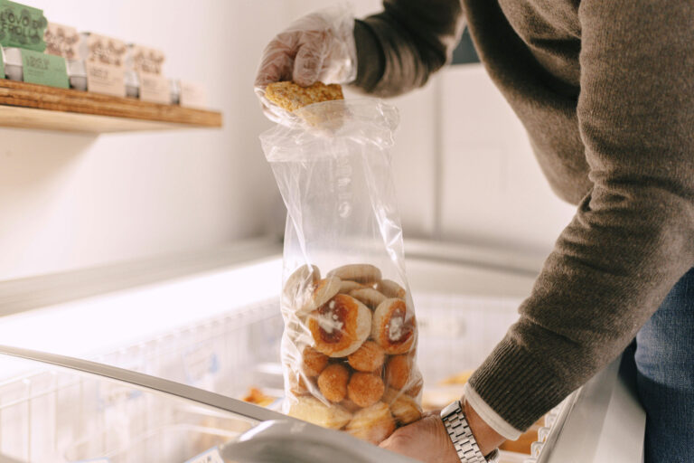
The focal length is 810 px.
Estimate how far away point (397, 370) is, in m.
0.860
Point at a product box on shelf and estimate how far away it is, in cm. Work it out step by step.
Pixel: (103, 63)
Endpoints: (90, 33), (116, 96)
Apparent span = √((116 - 90)² + (96 - 33)²) = 68 px
Actual span ≈ 10.0 cm
Distance from the camera = focal length · actual span / apparent span = 810 · 10.0 / 68 = 119.1 cm
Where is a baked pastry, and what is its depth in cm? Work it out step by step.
Pixel: (301, 94)
Endpoints: (265, 96), (342, 92)
Apparent span = √((342 - 265)² + (96 - 92)²) = 77 px
Actual span ≈ 9.2 cm
Distance from the camera = focal length · actual span / apparent span = 810 · 9.2 / 77 = 96.8 cm
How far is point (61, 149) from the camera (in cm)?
139.2
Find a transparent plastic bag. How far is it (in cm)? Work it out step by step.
Pixel: (344, 270)
Endpoints: (331, 102), (358, 436)
Apparent span = √((358 - 331)² + (436 - 102)²) = 335 px
Actual span ≈ 36.6 cm
Distance from the camera = focal length · actual span / apparent span = 810 · 36.6 / 335 = 88.5 cm
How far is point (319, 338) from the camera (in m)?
0.847
